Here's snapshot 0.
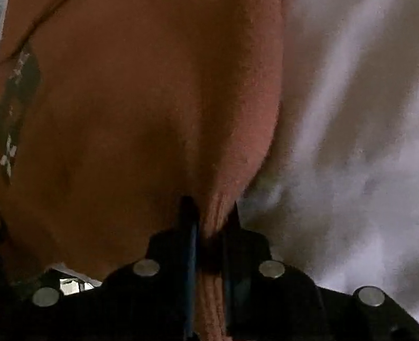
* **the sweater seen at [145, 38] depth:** 175 mm
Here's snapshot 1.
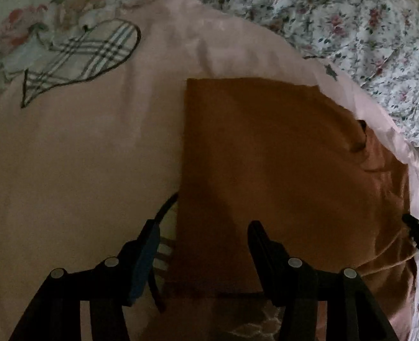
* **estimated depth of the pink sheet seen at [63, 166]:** 140 mm
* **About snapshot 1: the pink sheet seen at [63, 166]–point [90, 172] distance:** 28 mm
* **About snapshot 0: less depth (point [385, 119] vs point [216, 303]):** Point [385, 119]
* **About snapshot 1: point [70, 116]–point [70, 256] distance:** 136 mm
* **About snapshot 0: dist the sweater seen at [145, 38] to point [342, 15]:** 117 mm
